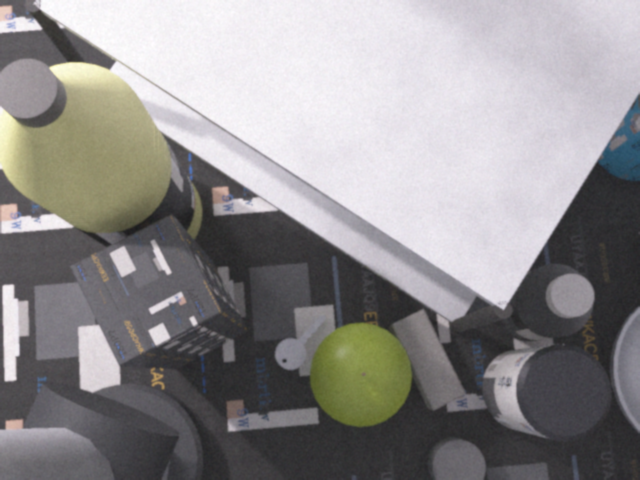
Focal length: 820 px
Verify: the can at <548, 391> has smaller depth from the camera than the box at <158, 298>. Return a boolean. false
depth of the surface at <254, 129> roughly 53.7cm
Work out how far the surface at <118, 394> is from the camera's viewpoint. roughly 64.3cm
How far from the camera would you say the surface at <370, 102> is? roughly 54.1cm
